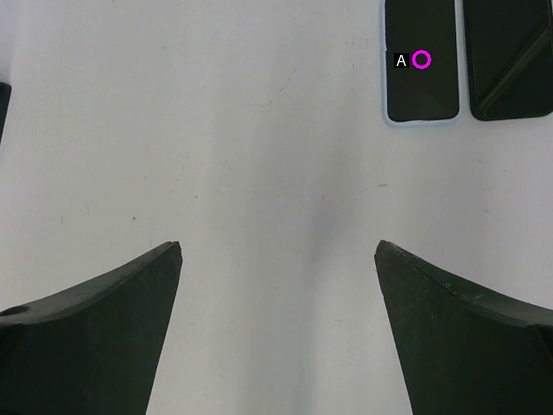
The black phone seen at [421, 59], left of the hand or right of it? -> right
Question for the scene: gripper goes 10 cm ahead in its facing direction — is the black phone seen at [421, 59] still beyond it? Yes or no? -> yes
